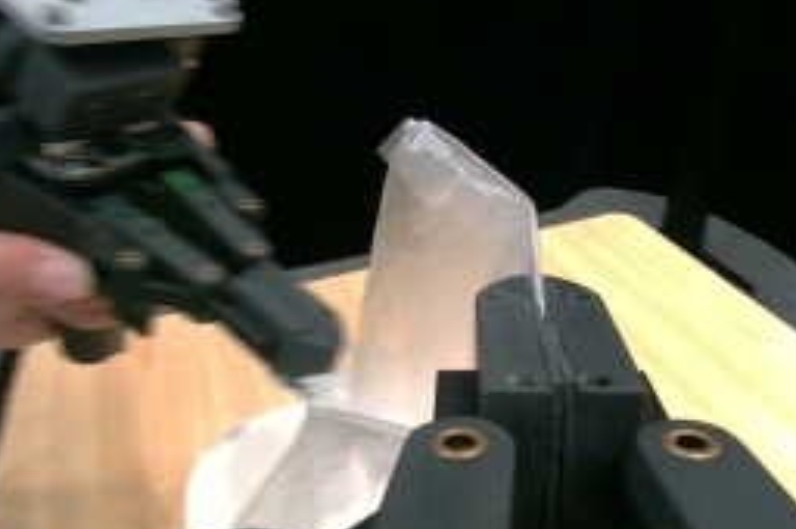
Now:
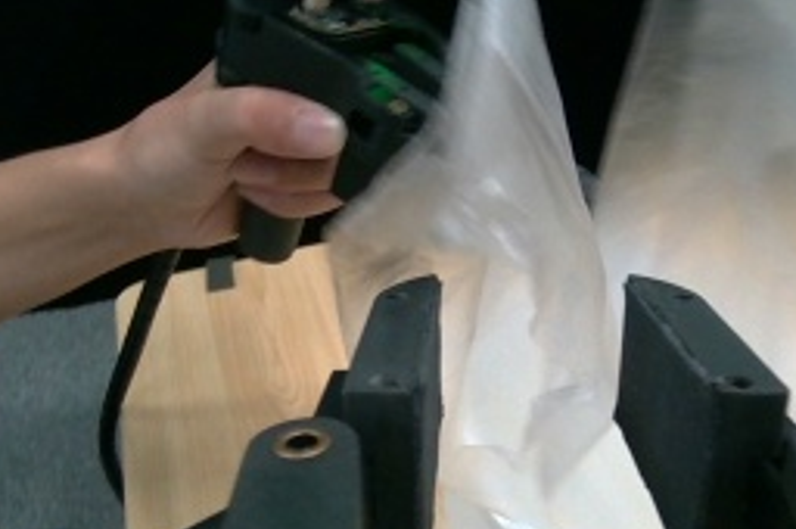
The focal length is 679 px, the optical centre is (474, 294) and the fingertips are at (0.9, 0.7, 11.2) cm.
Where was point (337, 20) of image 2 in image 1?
[84, 164]
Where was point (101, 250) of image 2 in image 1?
out of view
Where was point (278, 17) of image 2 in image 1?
[15, 169]
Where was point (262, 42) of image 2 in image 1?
[2, 193]
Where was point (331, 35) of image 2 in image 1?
[76, 181]
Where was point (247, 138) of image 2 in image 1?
out of view
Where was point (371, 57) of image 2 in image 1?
[128, 192]
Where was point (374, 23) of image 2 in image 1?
[134, 158]
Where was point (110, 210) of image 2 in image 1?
out of view
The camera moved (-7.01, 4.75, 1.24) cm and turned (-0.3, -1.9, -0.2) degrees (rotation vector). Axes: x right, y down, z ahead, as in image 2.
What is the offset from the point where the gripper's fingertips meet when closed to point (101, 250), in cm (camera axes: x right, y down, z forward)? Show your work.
Same point in image 1: out of view, so can't triangulate
Estimated depth ~ 29.7 cm
Right of the camera ~ -16.5 cm
Down from the camera ~ -1.9 cm
Offset = (right, down, depth) - fingertips = (-16.5, -1.9, 29.7) - (0.9, 0.7, 11.2) = (-17.4, -2.6, 18.5) cm
Between the fingers? no
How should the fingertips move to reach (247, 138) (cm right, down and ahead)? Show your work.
Same point in image 1: out of view, so can't triangulate
Estimated depth ~ 22.5 cm
Right of the camera = (x - centre x) * depth / focal length = (247 - 474) * 22.5 / 679 = -7.5 cm
Down from the camera = (y - centre y) * depth / focal length = (138 - 294) * 22.5 / 679 = -5.2 cm
Offset = (right, down, depth) - fingertips = (-7.5, -5.2, 22.5) - (0.9, 0.7, 11.2) = (-8.4, -5.9, 11.3) cm
Between the fingers? no
